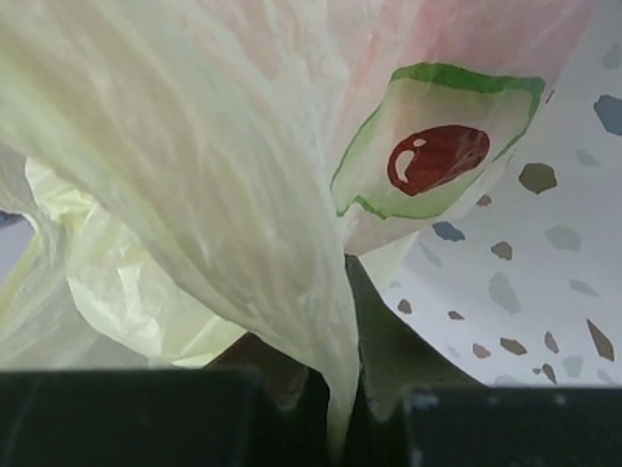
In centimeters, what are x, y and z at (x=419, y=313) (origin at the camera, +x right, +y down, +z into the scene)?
(5.7, 4.2, 32.2)

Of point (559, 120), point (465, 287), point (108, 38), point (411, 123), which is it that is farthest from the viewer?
point (465, 287)

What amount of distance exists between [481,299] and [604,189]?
0.301 feet

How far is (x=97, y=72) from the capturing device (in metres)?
0.077

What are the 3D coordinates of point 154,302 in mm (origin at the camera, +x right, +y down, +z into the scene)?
(-56, 25, 226)

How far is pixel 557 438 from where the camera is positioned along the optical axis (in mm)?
32

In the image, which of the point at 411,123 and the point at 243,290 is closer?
the point at 243,290

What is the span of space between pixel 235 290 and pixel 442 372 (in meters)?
0.032

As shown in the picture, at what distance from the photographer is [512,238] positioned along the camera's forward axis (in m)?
0.243

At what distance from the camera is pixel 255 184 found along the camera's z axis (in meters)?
0.089

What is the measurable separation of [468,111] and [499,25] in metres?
0.025

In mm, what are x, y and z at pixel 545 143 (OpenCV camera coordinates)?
(82, -31, 208)

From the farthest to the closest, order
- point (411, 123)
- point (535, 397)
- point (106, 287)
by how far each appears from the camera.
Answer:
point (106, 287)
point (411, 123)
point (535, 397)

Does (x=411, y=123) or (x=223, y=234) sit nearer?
(x=223, y=234)

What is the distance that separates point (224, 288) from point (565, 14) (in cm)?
12.3

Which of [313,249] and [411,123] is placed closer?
[313,249]

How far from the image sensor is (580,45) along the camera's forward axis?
0.589 ft

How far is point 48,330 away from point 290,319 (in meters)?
0.226

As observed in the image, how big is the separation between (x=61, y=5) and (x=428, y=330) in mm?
277

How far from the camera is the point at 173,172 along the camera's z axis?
0.085m

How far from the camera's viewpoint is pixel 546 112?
201mm

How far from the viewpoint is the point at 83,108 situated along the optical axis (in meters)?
0.078

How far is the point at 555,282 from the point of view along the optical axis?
0.775 ft
